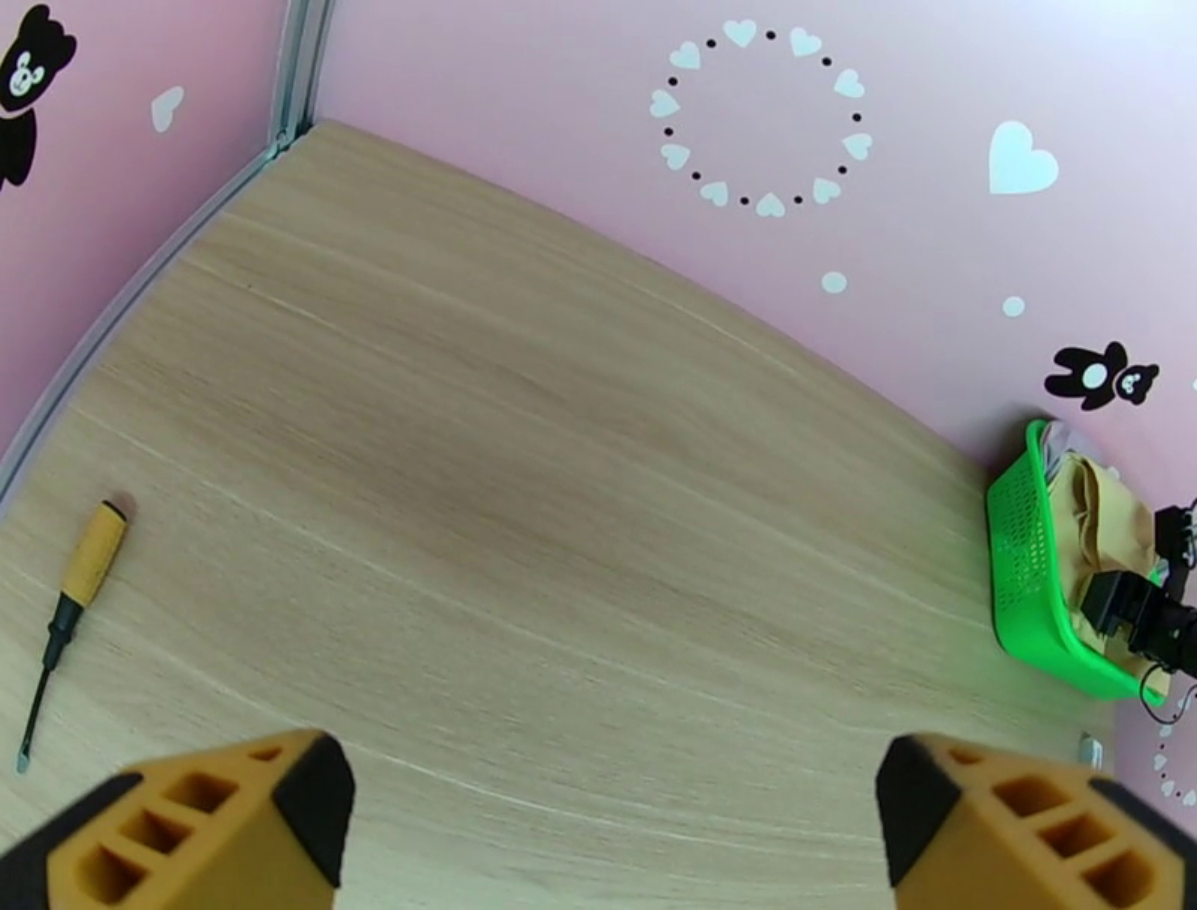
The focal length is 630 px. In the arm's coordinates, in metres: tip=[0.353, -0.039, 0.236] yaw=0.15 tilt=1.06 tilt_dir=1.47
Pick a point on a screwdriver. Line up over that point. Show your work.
Screwdriver: at (98, 548)
Where the gripper would land: (419, 780)
Error right in the picture ≈ -0.186 m
Error up in the picture ≈ 0.076 m
Picture right, in the arm's axes = (cos(yaw), sin(yaw)) = (cos(0.15), sin(0.15)) = (0.989, 0.149)
Picture up, in the arm's axes = (-sin(yaw), cos(yaw)) = (-0.149, 0.989)
Move = error right · picture right + error up · picture up = -0.186 · (0.989, 0.149) + 0.076 · (-0.149, 0.989) = (-0.195, 0.047) m
Goal = tip + move = (0.353, -0.039) + (-0.195, 0.047) = (0.158, 0.008) m
Length of the move = √((-0.195)² + 0.047²) = 0.201 m
Lined up to begin with (within 0.02 m)? 0.201 ≥ 0.02, so no
